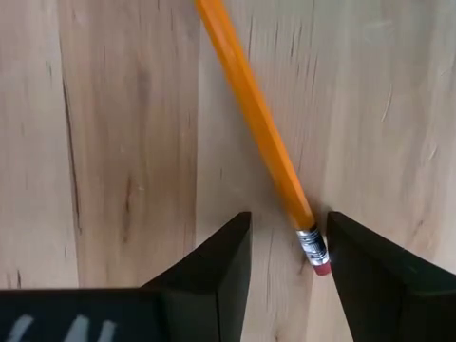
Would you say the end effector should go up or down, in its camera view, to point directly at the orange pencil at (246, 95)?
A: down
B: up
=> B
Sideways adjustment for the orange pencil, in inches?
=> Left: 0.6 inches
